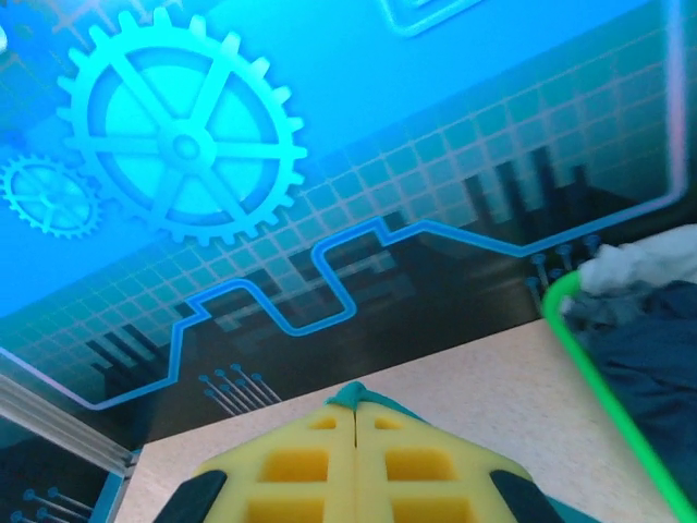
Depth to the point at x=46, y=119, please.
Roughly 48.6 cm.
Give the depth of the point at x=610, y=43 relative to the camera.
Roughly 43.7 cm.
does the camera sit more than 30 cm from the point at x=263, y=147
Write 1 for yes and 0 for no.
1
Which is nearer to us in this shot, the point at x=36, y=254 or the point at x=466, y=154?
Looks like the point at x=466, y=154.
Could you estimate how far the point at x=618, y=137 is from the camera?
Close to 50.1 cm.
